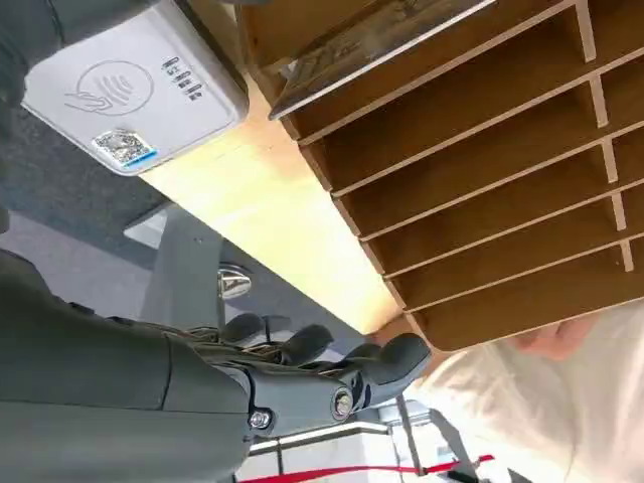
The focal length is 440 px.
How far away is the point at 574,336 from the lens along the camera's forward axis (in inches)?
15.08

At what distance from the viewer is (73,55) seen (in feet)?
0.55

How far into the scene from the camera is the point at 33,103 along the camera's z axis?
0.593ft

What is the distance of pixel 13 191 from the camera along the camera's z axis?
127.2 centimetres

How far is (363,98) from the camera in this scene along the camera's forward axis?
0.504 feet

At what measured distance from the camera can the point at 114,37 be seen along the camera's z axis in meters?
0.16

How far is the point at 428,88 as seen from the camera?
0.17 meters

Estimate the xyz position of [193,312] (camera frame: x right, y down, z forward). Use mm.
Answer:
(-392, 216, 1305)

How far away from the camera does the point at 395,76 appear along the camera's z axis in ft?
0.49

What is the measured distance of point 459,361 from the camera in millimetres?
621
